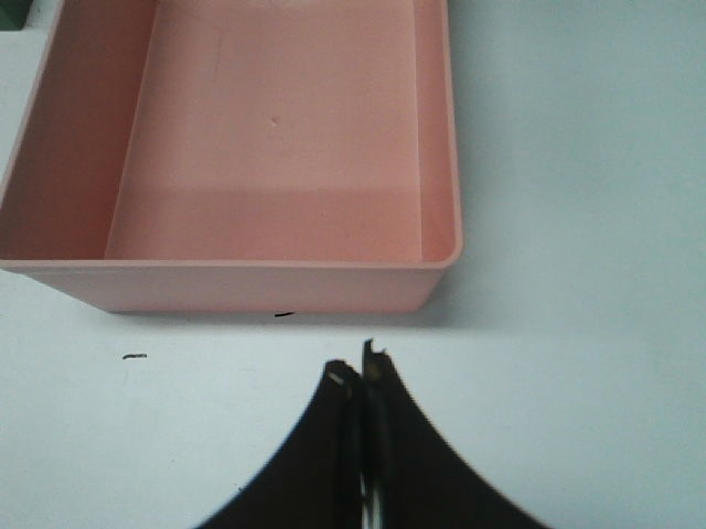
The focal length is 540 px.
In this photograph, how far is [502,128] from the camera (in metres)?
0.42

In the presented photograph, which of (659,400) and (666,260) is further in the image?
(666,260)

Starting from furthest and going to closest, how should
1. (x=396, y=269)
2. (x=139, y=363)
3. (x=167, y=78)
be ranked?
(x=167, y=78) → (x=139, y=363) → (x=396, y=269)

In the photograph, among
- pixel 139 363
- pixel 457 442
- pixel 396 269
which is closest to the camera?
pixel 396 269

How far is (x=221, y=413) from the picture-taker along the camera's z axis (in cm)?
33.6

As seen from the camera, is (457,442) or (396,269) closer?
(396,269)

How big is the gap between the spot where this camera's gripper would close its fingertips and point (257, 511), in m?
0.05

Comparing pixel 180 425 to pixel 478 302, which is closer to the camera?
pixel 180 425

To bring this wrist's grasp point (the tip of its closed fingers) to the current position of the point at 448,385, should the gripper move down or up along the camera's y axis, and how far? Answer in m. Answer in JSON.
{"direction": "down", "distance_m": 0.051}

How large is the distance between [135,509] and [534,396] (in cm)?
24.5

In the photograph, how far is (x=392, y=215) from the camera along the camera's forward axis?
0.39 meters

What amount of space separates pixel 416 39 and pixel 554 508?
352 millimetres

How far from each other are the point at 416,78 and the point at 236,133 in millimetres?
148

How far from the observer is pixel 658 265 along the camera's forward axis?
14.49 inches

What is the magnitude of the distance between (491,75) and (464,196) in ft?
0.38

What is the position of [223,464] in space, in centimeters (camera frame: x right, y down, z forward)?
(-7.5, 12.6, 32.4)

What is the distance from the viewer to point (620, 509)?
0.31 m

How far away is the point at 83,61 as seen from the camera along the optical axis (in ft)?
1.16

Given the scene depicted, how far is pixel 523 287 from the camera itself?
0.36 meters

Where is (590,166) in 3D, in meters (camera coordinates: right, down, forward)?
(0.176, -0.062, 0.400)

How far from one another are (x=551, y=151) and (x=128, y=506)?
14.43 inches

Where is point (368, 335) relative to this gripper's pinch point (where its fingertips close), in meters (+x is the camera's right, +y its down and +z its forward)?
(0.010, 0.023, 0.237)

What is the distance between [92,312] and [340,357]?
0.553 ft

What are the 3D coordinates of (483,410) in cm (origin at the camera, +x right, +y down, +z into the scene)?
(8.2, 9.7, 33.2)

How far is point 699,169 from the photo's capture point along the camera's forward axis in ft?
1.30

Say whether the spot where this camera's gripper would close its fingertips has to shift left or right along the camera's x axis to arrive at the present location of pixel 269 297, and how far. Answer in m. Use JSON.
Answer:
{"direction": "left", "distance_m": 0.050}

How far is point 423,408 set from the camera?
0.33 m
